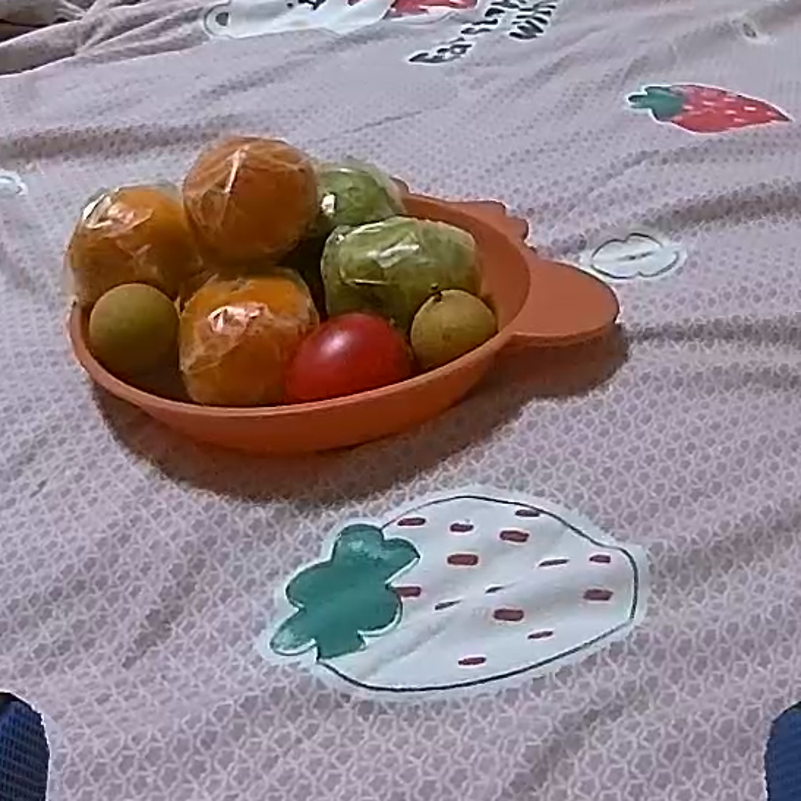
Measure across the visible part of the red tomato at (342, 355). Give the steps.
Real size ≈ 3.1 cm
Edge pixels: (287, 368), (406, 342)
Apparent size = sqrt((406 - 287)^2 + (368 - 342)^2) = 122 px
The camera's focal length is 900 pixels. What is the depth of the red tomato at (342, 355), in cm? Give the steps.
Depth = focal length * real size / apparent size = 900 * 3.1 / 122 = 22.9 cm
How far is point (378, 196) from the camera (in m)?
0.272
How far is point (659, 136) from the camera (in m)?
0.347
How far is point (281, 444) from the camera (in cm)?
21.3
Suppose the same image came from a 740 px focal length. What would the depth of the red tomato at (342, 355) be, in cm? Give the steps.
Depth = focal length * real size / apparent size = 740 * 3.1 / 122 = 18.8 cm
